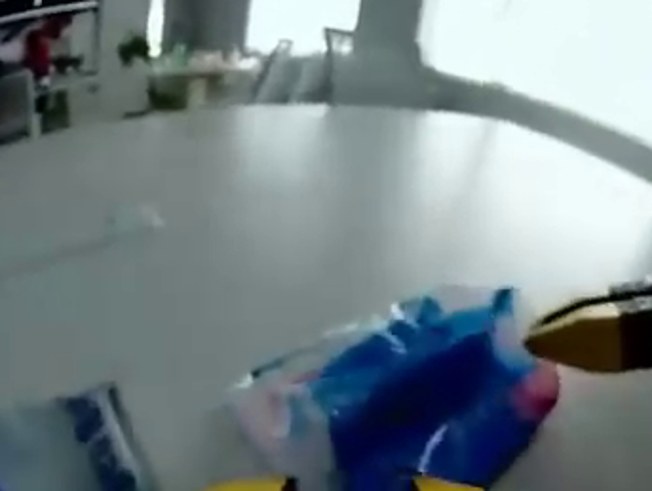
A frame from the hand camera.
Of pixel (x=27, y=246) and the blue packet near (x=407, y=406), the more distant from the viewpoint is pixel (x=27, y=246).
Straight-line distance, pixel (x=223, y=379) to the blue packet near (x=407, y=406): 88 millimetres.
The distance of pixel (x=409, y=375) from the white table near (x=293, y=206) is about 258 millimetres.
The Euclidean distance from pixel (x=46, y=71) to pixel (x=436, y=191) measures 5266 millimetres.
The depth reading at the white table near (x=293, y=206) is 377 millimetres.
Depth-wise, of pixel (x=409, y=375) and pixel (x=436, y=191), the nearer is pixel (x=409, y=375).
